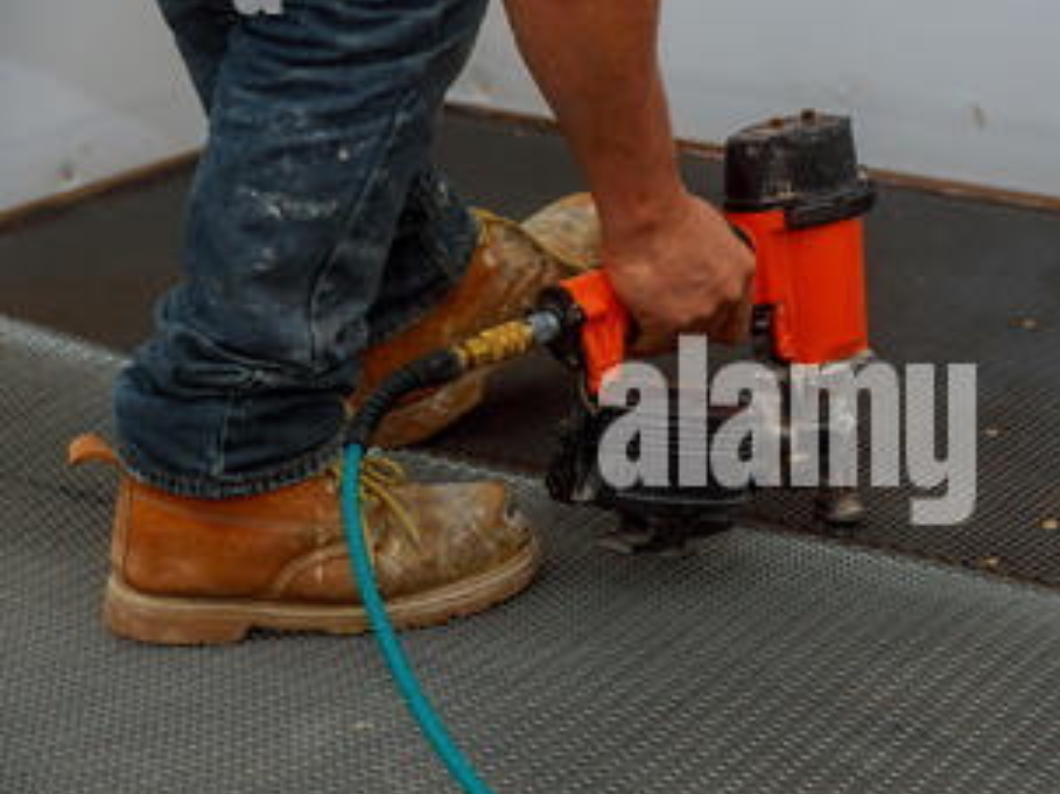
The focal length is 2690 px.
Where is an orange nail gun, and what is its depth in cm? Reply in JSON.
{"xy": [788, 327], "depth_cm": 197.4}
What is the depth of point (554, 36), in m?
1.73
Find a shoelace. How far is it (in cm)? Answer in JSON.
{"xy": [379, 491], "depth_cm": 189.7}
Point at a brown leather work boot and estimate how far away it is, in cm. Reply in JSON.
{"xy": [306, 554], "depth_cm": 185.4}
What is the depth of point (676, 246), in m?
1.84
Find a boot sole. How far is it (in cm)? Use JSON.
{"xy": [306, 617], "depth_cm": 188.2}
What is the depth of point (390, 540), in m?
1.88
